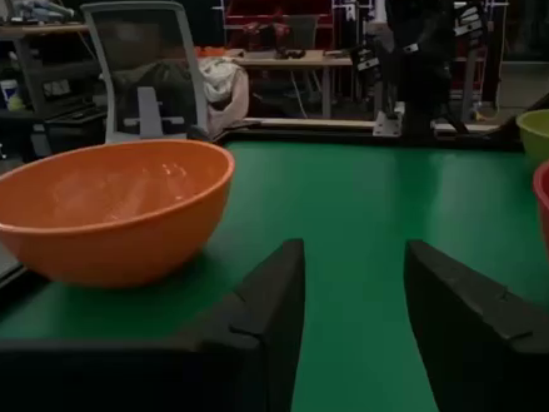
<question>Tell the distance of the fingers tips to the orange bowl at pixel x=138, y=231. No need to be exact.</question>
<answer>Around 10 inches.</answer>
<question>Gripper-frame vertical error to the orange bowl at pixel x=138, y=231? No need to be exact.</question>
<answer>Down 3 inches.</answer>
